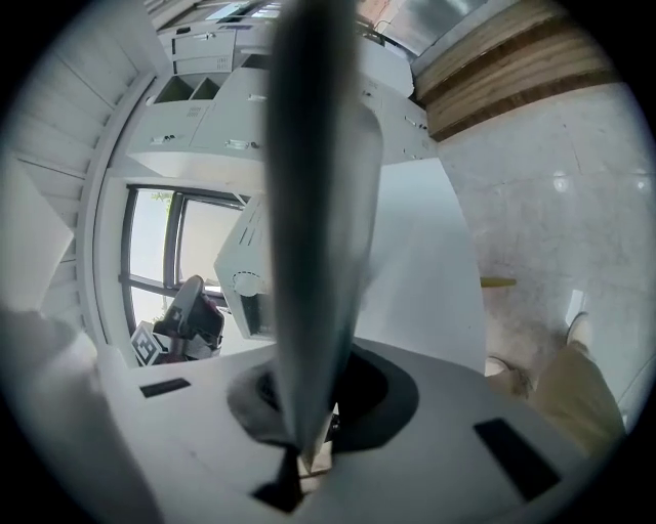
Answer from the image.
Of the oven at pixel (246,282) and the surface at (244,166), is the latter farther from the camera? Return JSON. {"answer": true}
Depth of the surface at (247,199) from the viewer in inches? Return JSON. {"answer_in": 45.7}
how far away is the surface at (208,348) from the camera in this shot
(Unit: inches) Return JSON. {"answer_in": 7.8}
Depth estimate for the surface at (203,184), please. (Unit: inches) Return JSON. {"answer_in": 35.2}
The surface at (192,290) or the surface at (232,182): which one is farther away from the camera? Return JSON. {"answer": "surface at (232,182)"}
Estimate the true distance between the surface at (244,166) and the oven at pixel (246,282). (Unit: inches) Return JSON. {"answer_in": 26.1}
